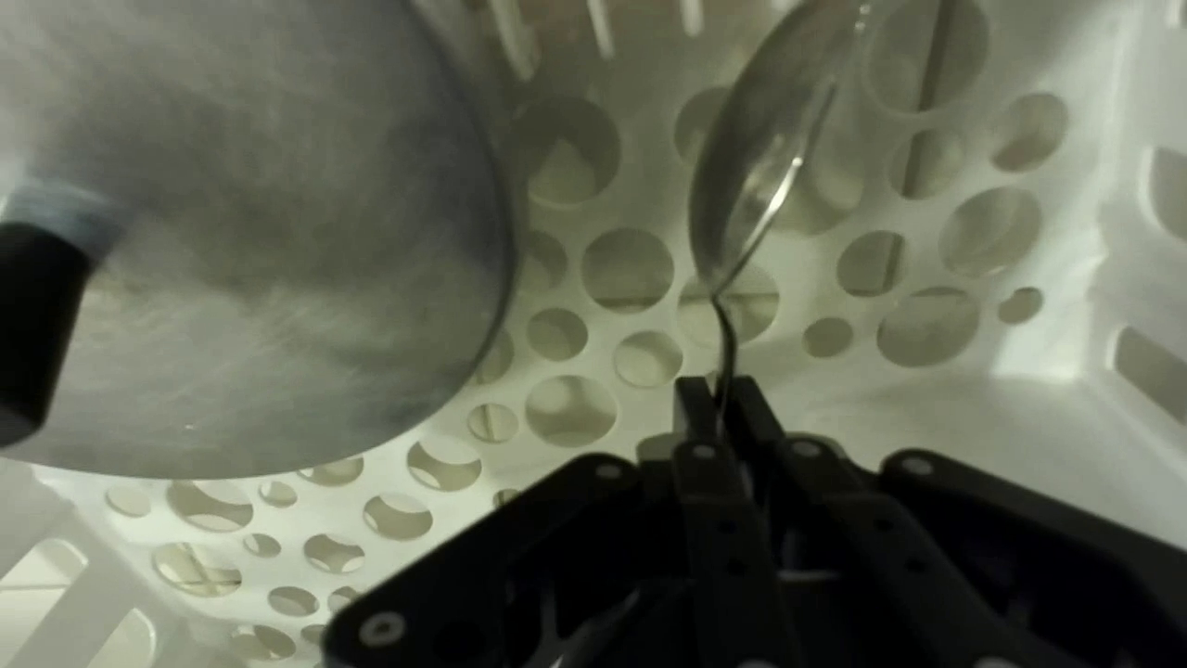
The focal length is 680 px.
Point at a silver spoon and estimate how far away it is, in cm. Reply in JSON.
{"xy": [766, 152], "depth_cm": 14.0}
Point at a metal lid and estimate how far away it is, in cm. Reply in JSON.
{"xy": [277, 277], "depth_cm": 12.3}
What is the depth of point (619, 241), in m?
0.159
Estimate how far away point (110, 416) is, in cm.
14.5
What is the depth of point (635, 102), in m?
0.141
